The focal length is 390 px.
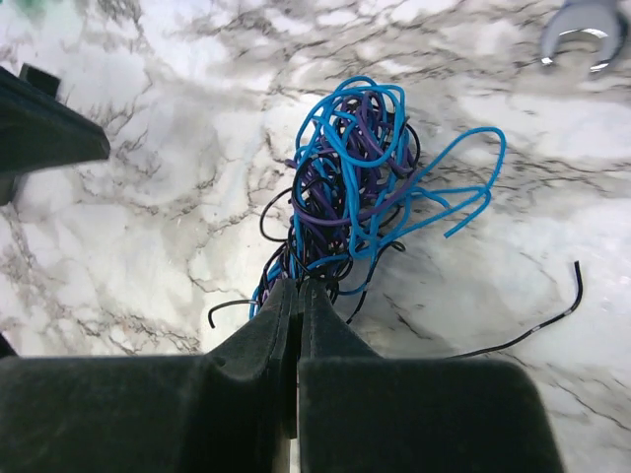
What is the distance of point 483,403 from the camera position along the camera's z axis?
31mm

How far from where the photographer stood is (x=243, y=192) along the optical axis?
22.5cm

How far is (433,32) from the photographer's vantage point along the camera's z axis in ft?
0.592

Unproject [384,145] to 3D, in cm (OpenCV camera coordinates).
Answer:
(2.7, -3.8, 15.7)

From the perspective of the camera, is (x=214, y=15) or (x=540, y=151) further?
(x=214, y=15)

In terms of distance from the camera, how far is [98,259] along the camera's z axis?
28.4 cm

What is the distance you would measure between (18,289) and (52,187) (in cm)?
9.5

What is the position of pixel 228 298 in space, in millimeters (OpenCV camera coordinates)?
(-51, 34, 221)

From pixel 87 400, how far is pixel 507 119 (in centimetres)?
17.5

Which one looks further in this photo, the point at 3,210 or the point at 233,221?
the point at 3,210

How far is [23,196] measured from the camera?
34.6cm

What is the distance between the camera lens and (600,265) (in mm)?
140

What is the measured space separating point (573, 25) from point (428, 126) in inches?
2.56

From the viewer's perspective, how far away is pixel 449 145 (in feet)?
0.560

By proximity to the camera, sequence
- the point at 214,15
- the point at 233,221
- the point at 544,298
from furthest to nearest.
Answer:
1. the point at 214,15
2. the point at 233,221
3. the point at 544,298

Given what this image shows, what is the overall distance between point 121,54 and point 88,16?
72mm

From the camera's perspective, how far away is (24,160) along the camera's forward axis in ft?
0.602

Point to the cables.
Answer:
[346,186]
